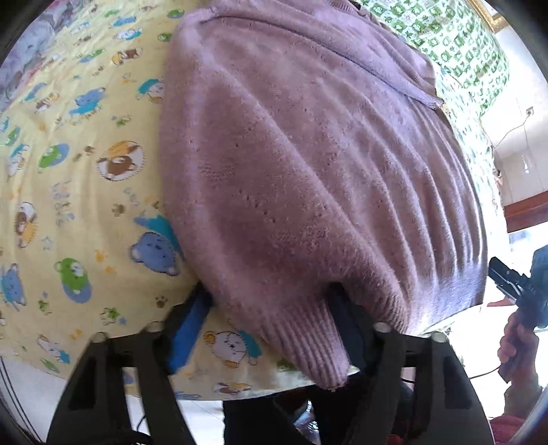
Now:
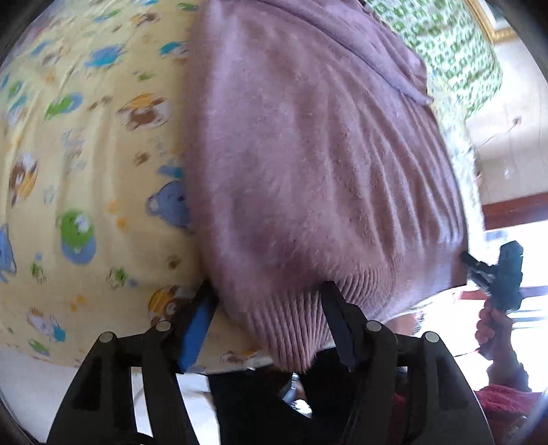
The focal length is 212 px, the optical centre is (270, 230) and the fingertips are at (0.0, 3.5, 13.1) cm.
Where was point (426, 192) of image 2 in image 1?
[439, 206]
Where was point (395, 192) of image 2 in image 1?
[401, 212]
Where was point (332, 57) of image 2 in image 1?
[323, 68]
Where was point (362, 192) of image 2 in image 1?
[359, 218]
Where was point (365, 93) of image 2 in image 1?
[362, 103]
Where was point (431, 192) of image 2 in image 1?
[445, 205]
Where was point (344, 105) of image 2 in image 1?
[334, 120]
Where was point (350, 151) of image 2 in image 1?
[341, 173]
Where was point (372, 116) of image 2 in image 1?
[373, 127]
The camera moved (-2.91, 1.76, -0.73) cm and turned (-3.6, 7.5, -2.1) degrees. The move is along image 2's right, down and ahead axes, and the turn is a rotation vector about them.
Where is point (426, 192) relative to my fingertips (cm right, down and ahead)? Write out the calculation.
Same point in image 1: (439, 206)
Lens distortion: significant, but it mostly cancels in the depth
Without the rotation = (439, 206) rotated by (3.6, -7.5, 2.1) degrees = (400, 200)
Disparity in x = 400 - 426 = -26 px
Pixels from centre = 400 - 270 = 130 px
Depth = (focal length * move right - pixels from centre * move ahead) / disparity = (212 * (-2.91) - 130 * (-0.73)) / (-26) = (-616.92 - (-94.9)) / (-26) = -522.02 / (-26) = 20.1 cm
Right of the camera ~ 18.9 cm
Down from the camera ~ -4.6 cm
Offset = (right, down, depth) - fingertips = (18.9, -4.6, 20.1) - (0.0, 3.5, 13.1) = (18.9, -8.1, 7.0) cm
Is that point where the fingertips would close? no
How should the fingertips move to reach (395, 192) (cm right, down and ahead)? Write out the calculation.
Same point in image 1: (401, 212)
Lens distortion: too large to triangulate
Depth by eye ~ 17.3 cm
Right of the camera ~ 11.8 cm
Down from the camera ~ -3.6 cm
Offset = (right, down, depth) - fingertips = (11.8, -3.6, 17.3) - (0.0, 3.5, 13.1) = (11.8, -7.1, 4.2) cm
Is that point where the fingertips would close? no
